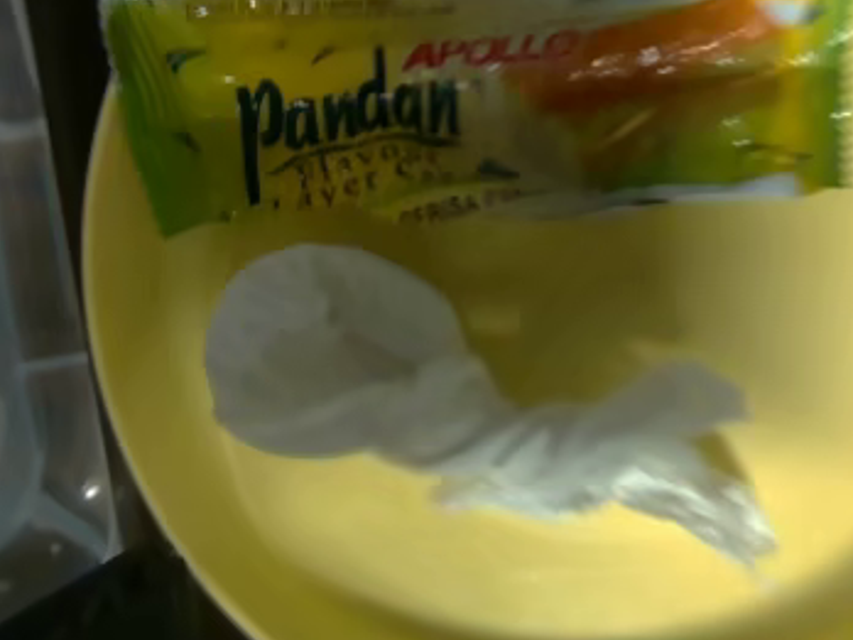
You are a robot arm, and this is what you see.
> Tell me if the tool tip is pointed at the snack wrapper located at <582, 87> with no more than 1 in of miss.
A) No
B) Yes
A
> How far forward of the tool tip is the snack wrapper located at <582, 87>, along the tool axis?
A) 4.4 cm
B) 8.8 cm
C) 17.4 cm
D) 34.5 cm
B
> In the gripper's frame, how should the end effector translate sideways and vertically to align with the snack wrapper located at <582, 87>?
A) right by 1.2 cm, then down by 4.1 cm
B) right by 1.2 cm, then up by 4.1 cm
B
